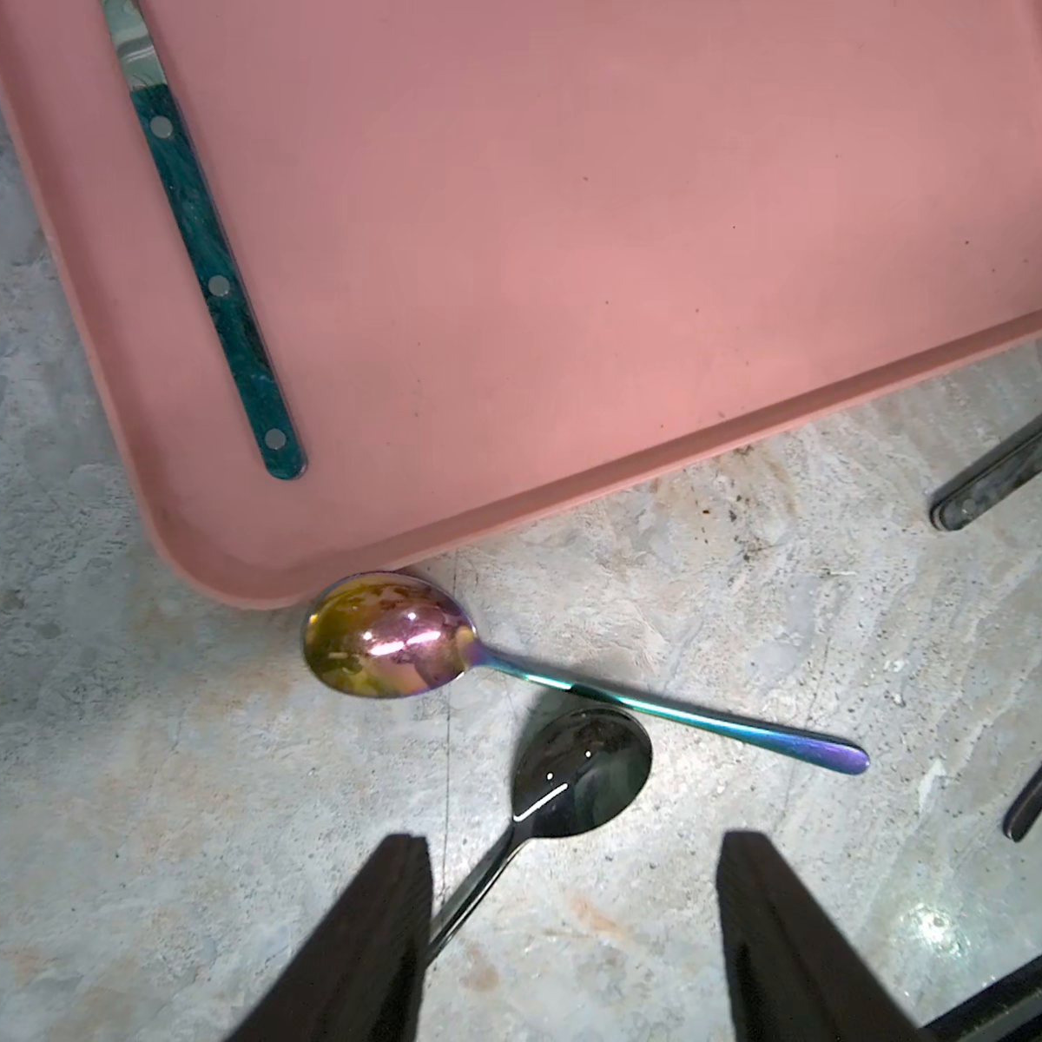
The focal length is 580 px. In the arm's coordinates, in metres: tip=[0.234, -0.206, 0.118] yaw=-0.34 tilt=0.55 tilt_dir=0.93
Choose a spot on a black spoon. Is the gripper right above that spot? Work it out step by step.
Black spoon: pixel (583, 773)
Where the gripper would land: (519, 697)
Gap right in the image ≈ 0.020 m
Gap up in the image ≈ -0.020 m
Image right, in the arm's axes = (cos(yaw), sin(yaw)) = (cos(-0.34), sin(-0.34)) = (0.943, -0.333)
Image up, in the arm's axes = (-sin(yaw), cos(yaw)) = (0.333, 0.943)
Move = gap right * image right + gap up * image up = 0.020 * (0.943, -0.333) + (-0.020) * (0.333, 0.943) = (0.012, -0.026) m
Target = tip + move = (0.234, -0.206) + (0.012, -0.026) = (0.246, -0.232) m
Length of the move = sqrt(0.012^2 + (-0.026)^2) = 0.029 m
Lined up (within 0.02 m)? 0.029 >= 0.02, so no
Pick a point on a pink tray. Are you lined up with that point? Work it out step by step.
Pink tray: pixel (606, 224)
Where the gripper would land: (519, 697)
Gap right in the image ≈ 0.032 m
Gap up in the image ≈ 0.159 m
Image right, in the arm's axes = (cos(yaw), sin(yaw)) = (cos(-0.34), sin(-0.34)) = (0.943, -0.333)
Image up, in the arm's axes = (-sin(yaw), cos(yaw)) = (0.333, 0.943)
Move = gap right * image right + gap up * image up = 0.032 * (0.943, -0.333) + 0.159 * (0.333, 0.943) = (0.083, 0.139) m
Target = tip + move = (0.234, -0.206) + (0.083, 0.139) = (0.317, -0.067) m
Length of the move = sqrt(0.083^2 + 0.139^2) = 0.162 m
Lined up (within 0.02 m)? 0.162 >= 0.02, so no
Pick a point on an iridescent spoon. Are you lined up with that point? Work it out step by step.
Iridescent spoon: pixel (390, 646)
Where the gripper would land: (519, 697)
Gap right in the image ≈ -0.040 m
Gap up in the image ≈ 0.021 m
Image right, in the arm's axes = (cos(yaw), sin(yaw)) = (cos(-0.34), sin(-0.34)) = (0.943, -0.333)
Image up, in the arm's axes = (-sin(yaw), cos(yaw)) = (0.333, 0.943)
Move = gap right * image right + gap up * image up = -0.040 * (0.943, -0.333) + 0.021 * (0.333, 0.943) = (-0.031, 0.033) m
Target = tip + move = (0.234, -0.206) + (-0.031, 0.033) = (0.203, -0.173) m
Length of the move = sqrt((-0.031)^2 + 0.033^2) = 0.045 m
Lined up (within 0.02 m)? 0.045 >= 0.02, so no
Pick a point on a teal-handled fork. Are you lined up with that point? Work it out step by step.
Teal-handled fork: pixel (212, 261)
Where the gripper would land: (519, 697)
Gap right in the image ≈ -0.097 m
Gap up in the image ≈ 0.133 m
Image right, in the arm's axes = (cos(yaw), sin(yaw)) = (cos(-0.34), sin(-0.34)) = (0.943, -0.333)
Image up, in the arm's axes = (-sin(yaw), cos(yaw)) = (0.333, 0.943)
Move = gap right * image right + gap up * image up = -0.097 * (0.943, -0.333) + 0.133 * (0.333, 0.943) = (-0.047, 0.158) m
Target = tip + move = (0.234, -0.206) + (-0.047, 0.158) = (0.187, -0.048) m
Length of the move = sqrt((-0.047)^2 + 0.158^2) = 0.165 m
Lined up (within 0.02 m)? 0.165 >= 0.02, so no
